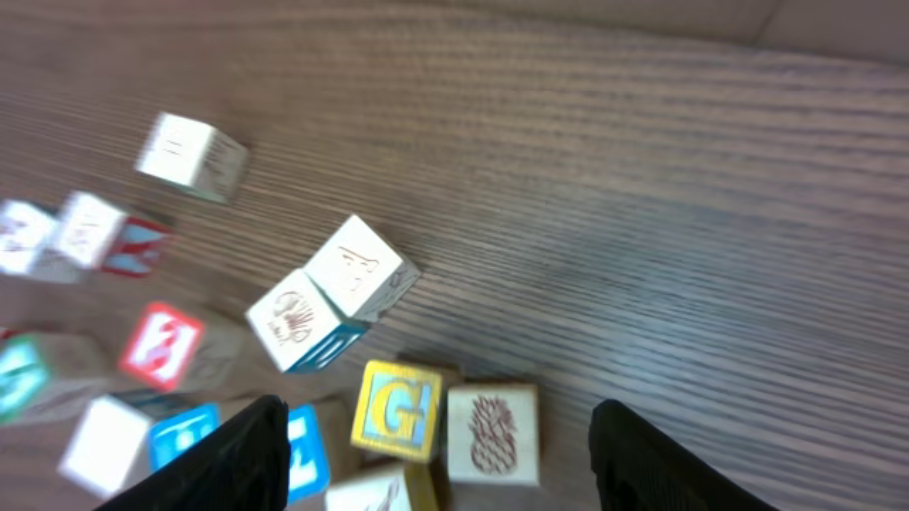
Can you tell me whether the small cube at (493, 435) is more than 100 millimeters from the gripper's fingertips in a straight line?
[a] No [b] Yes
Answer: a
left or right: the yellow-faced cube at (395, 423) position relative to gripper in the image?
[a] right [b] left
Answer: b
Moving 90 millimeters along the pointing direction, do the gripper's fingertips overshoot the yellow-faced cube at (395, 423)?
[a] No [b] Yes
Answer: b
